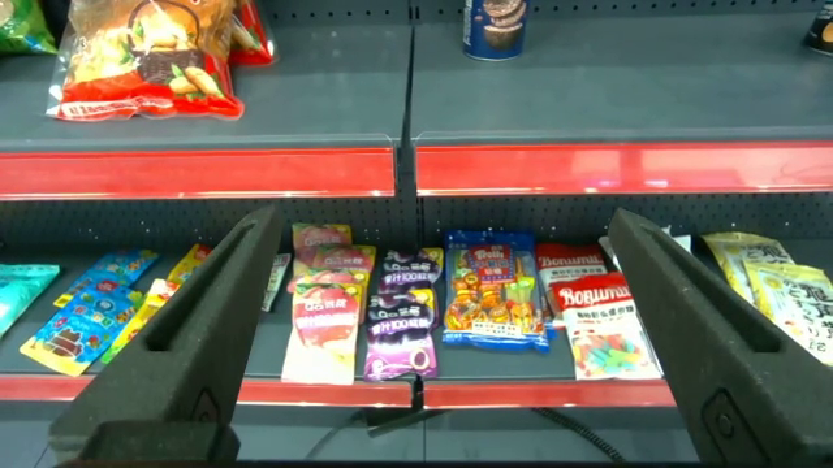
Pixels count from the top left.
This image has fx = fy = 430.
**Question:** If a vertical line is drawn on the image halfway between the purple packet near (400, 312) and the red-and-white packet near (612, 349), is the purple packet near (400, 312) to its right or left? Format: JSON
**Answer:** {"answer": "left"}

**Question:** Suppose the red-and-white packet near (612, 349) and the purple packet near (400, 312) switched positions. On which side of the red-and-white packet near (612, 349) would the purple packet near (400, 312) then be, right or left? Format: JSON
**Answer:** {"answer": "right"}

